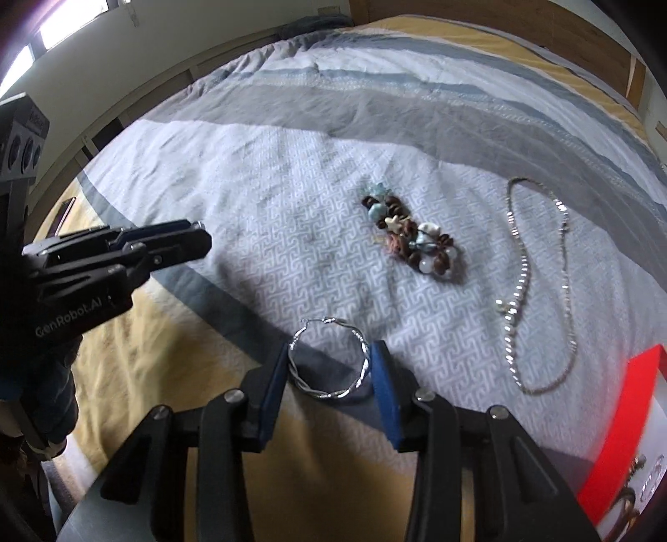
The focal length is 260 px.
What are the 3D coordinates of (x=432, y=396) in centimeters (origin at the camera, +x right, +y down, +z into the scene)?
(3.5, 3.9, 7.5)

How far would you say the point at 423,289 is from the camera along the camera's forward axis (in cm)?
12.9

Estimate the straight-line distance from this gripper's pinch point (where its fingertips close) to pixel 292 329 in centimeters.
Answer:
2.4

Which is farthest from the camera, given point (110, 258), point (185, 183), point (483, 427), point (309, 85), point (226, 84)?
point (226, 84)

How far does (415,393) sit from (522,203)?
0.17 m

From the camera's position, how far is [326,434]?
0.10 metres

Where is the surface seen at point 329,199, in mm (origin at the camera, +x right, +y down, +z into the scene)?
(0, -56, 171)

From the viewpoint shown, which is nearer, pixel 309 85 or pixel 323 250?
pixel 323 250

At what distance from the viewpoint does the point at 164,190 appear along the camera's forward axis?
21.7 centimetres

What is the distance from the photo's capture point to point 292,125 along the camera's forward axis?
247 mm

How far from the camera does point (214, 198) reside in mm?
195

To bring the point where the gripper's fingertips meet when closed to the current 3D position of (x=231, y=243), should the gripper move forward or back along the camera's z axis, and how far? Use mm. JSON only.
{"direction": "forward", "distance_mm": 37}

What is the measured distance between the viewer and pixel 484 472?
49 mm

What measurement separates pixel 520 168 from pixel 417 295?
170 mm

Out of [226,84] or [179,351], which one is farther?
[226,84]

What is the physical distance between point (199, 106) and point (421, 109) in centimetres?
39.7

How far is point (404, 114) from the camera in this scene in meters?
0.23

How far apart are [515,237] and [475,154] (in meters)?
0.10

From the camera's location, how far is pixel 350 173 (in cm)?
18.5

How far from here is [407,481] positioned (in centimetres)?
8.6

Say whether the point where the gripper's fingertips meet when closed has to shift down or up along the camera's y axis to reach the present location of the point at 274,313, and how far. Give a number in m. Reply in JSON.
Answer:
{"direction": "up", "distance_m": 0.018}

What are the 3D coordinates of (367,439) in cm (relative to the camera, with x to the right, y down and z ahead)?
(1.7, 7.2, 10.0)

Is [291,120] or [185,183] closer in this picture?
[185,183]

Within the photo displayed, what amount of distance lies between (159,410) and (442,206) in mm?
185

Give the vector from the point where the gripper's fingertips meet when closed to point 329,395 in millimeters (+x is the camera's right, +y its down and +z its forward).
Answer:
(-1, 18, -16)

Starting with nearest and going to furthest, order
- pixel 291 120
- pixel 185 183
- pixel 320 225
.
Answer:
pixel 320 225, pixel 185 183, pixel 291 120

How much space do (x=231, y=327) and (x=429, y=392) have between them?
11.0 cm
